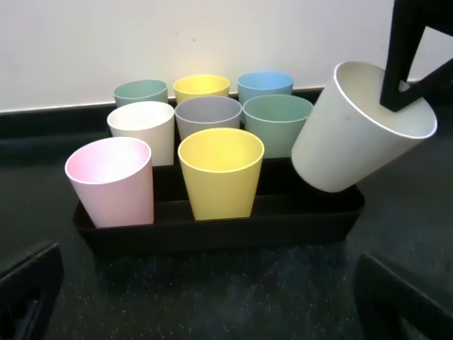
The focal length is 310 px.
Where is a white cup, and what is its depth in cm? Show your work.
Location: (356, 135)
Edge pixels: (313, 108), (398, 156)
Size in the image = sqrt((398 - 313)^2 + (156 - 108)^2) = 98 px
True size: about 6.5 cm
Distance from the camera = focal length * true size / size in the image = 310 * 6.5 / 98 = 20.6 cm
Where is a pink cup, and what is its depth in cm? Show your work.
Location: (109, 165)
Edge pixels: (106, 138), (112, 226)
Size in the image = sqrt((112 - 106)^2 + (226 - 138)^2) = 88 px
True size: about 9.1 cm
Distance from the camera = focal length * true size / size in the image = 310 * 9.1 / 88 = 32.1 cm
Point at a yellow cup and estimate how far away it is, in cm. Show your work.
Location: (220, 151)
Edge pixels: (219, 128), (226, 217)
Size in the image = sqrt((226 - 219)^2 + (217 - 128)^2) = 89 px
True size: about 9.0 cm
Distance from the camera = focal length * true size / size in the image = 310 * 9.0 / 89 = 31.3 cm
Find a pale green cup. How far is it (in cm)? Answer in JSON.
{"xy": [276, 112], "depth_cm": 39.9}
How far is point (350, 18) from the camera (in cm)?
46.1
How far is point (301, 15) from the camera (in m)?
0.461
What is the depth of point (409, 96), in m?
0.210
